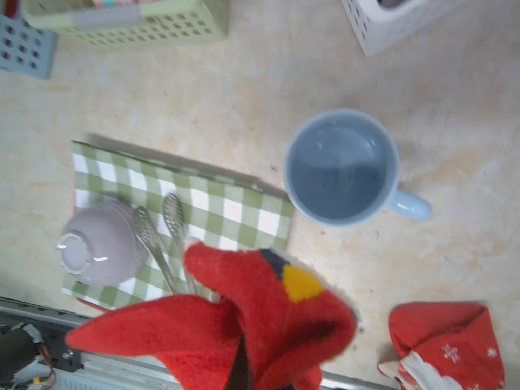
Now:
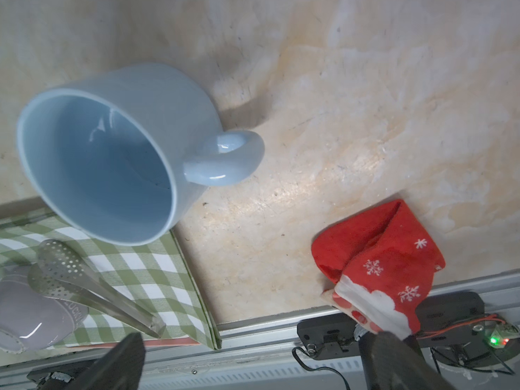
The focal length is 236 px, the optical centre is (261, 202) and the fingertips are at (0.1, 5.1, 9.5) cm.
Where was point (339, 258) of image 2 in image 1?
[415, 334]
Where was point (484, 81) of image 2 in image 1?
out of view
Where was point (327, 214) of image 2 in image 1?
[417, 291]
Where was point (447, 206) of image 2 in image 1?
[516, 332]
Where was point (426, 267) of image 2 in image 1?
[493, 376]
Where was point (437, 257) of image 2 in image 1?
[502, 373]
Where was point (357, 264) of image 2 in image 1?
[434, 345]
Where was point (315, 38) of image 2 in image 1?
[467, 169]
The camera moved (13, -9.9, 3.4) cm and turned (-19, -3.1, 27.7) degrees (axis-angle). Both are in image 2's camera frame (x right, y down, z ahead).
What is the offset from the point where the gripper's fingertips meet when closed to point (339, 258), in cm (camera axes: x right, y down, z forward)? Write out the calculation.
Match in image 1: (415, 334)
Lens distortion: small
With the camera's turn undone = (415, 334) rotated by (19, 3.1, -27.7) degrees = (447, 167)
Parallax in x = 447 − 339 = 108 px
Pixels from centre = 447 − 261 = 186 px
Depth = (focal length × move right − pixels from centre × move ahead) ÷ parallax = (236 × 13 − 186 × 3.4) ÷ 108 = (3068 − 632.4) ÷ 108 = 2435.6 ÷ 108 = 22.6 cm
Right of the camera ≈ 7.5 cm
Down from the camera ≈ 5.0 cm
Offset = (right, down, depth) − fingertips = (7.5, 5.0, 22.6) − (0.1, 5.1, 9.5) = (7.4, -0.1, 13.1) cm
Would closing now pinch that exact spot? no
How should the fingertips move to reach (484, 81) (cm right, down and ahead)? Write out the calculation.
Match in image 1: out of view, so can't triangulate
Estimated depth ≈ 15.6 cm
Right of the camera ≈ 14.8 cm
Down from the camera ≈ -7.5 cm
Offset = (right, down, depth) − fingertips = (14.8, -7.5, 15.6) − (0.1, 5.1, 9.5) = (14.7, -12.6, 6.1) cm
Would closing now pinch that exact spot? no
